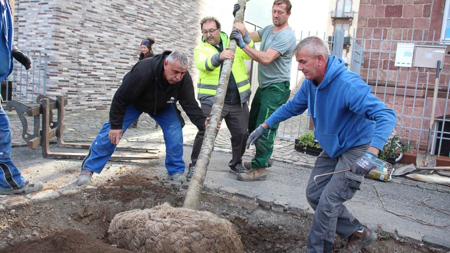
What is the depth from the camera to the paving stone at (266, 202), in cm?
434.4
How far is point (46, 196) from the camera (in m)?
3.910
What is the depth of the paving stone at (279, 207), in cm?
423.8
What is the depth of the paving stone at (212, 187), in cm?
469.1
